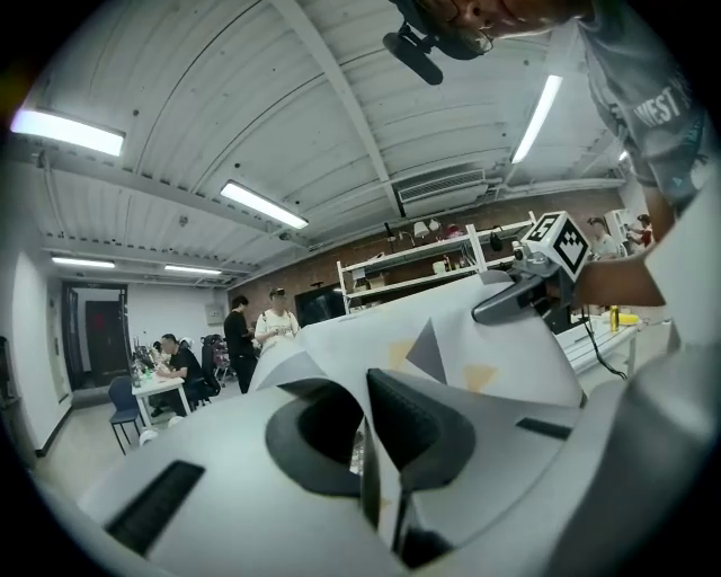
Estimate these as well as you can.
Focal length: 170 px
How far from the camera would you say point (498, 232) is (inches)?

79.7 inches.

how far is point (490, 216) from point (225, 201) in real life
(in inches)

167.0 inches.

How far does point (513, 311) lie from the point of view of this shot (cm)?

17.6 centimeters.

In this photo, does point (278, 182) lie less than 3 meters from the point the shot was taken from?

Yes.

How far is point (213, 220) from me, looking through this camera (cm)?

205.9 centimeters.

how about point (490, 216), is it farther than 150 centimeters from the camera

Yes.

